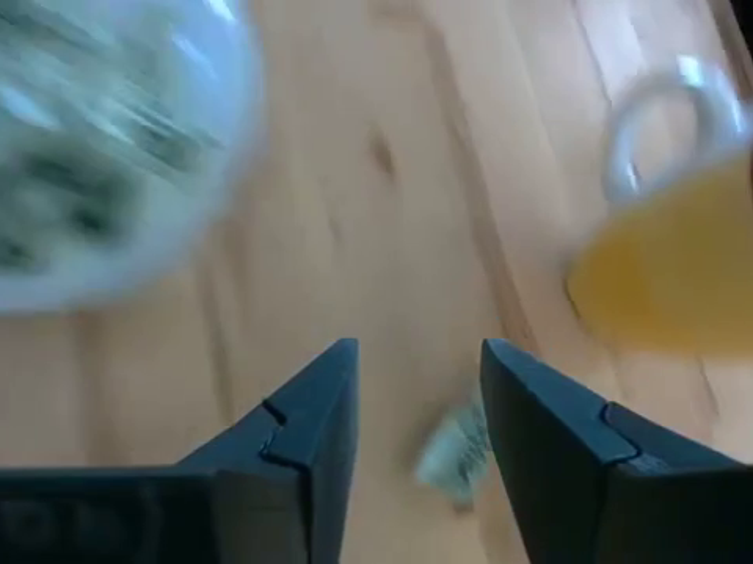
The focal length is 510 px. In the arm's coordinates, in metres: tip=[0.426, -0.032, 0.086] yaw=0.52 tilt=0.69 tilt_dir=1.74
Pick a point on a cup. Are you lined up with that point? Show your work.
Cup: pixel (733, 265)
Spot straight below the gripper: (342, 394)
Offset right in the picture ≈ 0.101 m
Offset up in the picture ≈ 0.034 m
Picture right, in the arm's axes = (cos(yaw), sin(yaw)) = (cos(0.52), sin(0.52)) = (0.868, 0.497)
Picture up, in the arm's axes = (-sin(yaw), cos(yaw)) = (-0.497, 0.868)
Move = offset right * picture right + offset up * picture up = 0.101 * (0.868, 0.497) + 0.034 * (-0.497, 0.868) = (0.071, 0.080) m
Goal = tip + move = (0.426, -0.032) + (0.071, 0.080) = (0.497, 0.048) m
Length of the move = sqrt(0.071^2 + 0.080^2) = 0.107 m
Lined up (within 0.02 m)? 0.107 >= 0.02, so no
